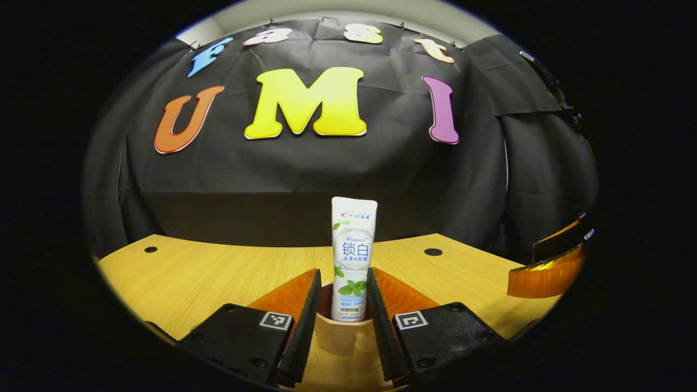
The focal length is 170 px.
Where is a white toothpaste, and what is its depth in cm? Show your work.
Pixel: (352, 256)
Edges: (333, 259), (371, 259)
Span in pixels = 371 - 333 = 38 px
True span: about 2.9 cm
Distance from the camera = focal length * true span / span in pixels = 170 * 2.9 / 38 = 13.0 cm
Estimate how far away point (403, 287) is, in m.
0.102
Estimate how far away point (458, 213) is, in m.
0.531
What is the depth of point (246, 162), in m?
0.381
